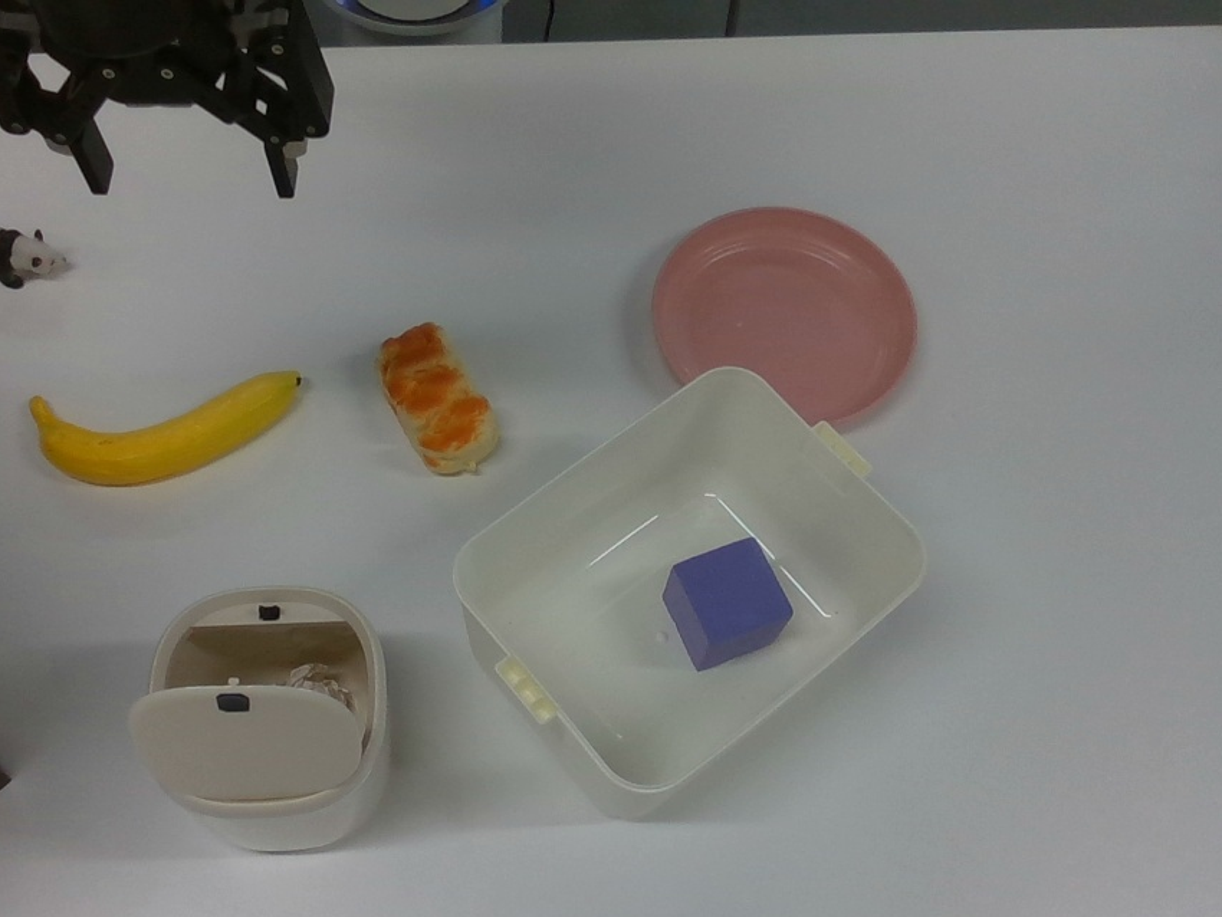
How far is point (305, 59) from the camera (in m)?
0.563
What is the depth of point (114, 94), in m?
0.559
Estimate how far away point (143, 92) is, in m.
0.570
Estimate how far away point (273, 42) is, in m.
0.538
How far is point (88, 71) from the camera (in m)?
0.556
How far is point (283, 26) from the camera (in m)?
0.542
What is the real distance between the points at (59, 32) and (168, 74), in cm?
5.0
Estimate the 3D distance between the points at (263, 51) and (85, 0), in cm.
8.4
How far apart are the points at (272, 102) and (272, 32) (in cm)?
5.7
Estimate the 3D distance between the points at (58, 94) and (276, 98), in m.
0.103
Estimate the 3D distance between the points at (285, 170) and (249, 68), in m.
0.053
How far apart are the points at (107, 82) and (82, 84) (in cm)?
1.4
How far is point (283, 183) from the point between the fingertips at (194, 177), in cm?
5.0
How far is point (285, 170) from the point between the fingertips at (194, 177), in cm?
5.1
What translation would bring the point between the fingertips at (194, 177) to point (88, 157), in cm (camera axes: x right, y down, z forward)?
-4.4, -0.3, -2.6
